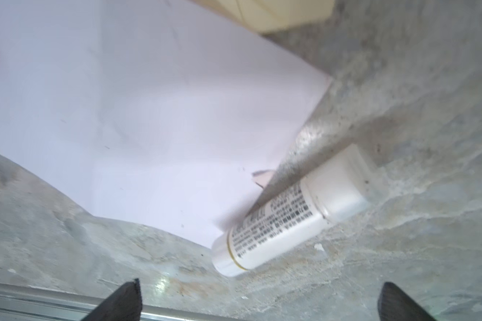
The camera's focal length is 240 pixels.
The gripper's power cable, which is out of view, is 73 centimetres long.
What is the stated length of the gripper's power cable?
The power cable is stated to be 73 centimetres long.
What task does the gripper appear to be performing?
Apparently reaching for the white tube
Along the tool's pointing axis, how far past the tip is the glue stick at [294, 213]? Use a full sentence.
Measured along the approach axis, the fingertips are short of the glue stick at [294, 213] by 2.9 cm.
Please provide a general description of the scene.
A white cylindrical tube with printed text on its side lies on a grey, marbled surface beside a large sheet of white paper. Part of a pale yellow object is visible at the top, and a metallic strip runs along the lower left edge. Dark tips, apparently belonging to a gripper, appear at the bottom of the view.
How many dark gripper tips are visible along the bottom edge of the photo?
There are two dark gripper tips visible.
